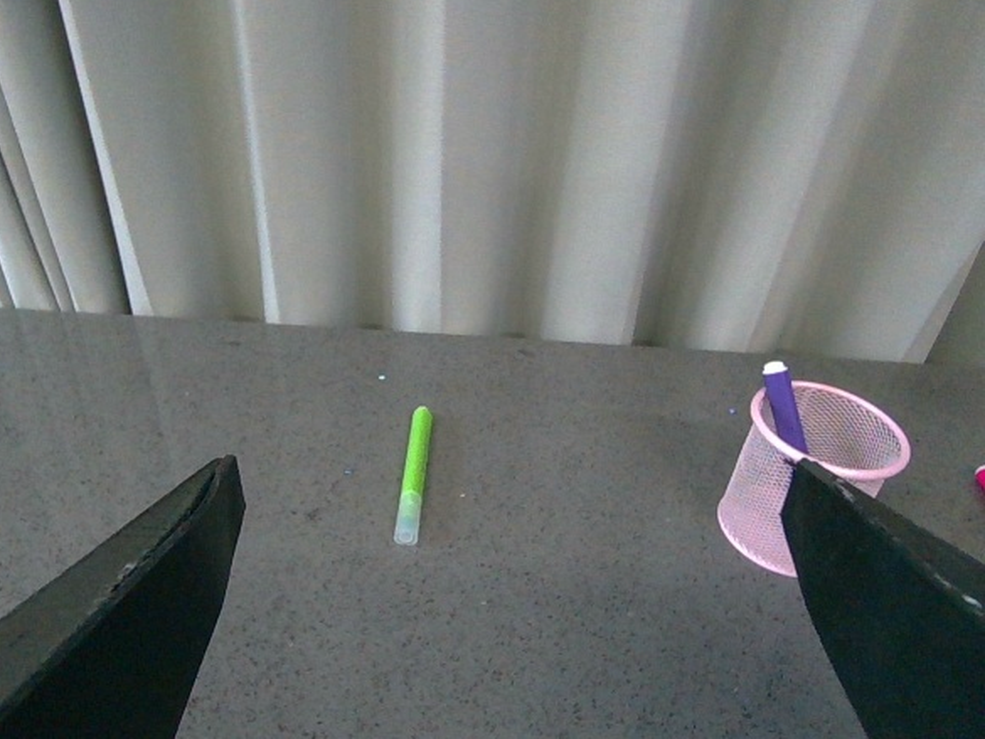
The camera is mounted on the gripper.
What direction, left or right, puts the gripper in line with the purple pen near [777, 376]? Return JSON.
Answer:
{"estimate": "right"}
Along the gripper's axis, how far is the purple pen near [777, 376] ahead of the jaws? I need it in m. Return JSON.
Answer:
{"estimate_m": 0.284}
